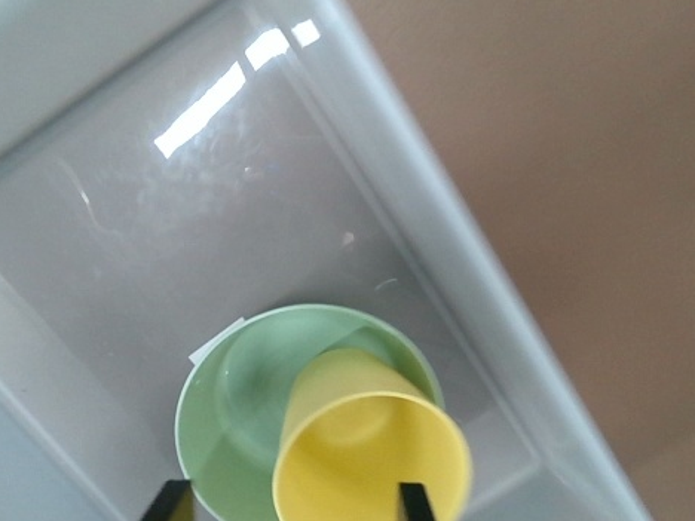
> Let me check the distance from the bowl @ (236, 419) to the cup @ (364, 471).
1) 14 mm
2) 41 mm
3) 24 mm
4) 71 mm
4)
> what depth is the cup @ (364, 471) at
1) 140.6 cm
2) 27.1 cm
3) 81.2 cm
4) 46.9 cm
2)
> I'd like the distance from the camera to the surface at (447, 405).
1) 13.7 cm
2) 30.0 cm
2)
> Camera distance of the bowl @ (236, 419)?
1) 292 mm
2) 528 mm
1)
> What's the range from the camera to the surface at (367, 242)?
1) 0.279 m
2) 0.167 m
1)
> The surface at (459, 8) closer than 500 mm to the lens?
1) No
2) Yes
2)
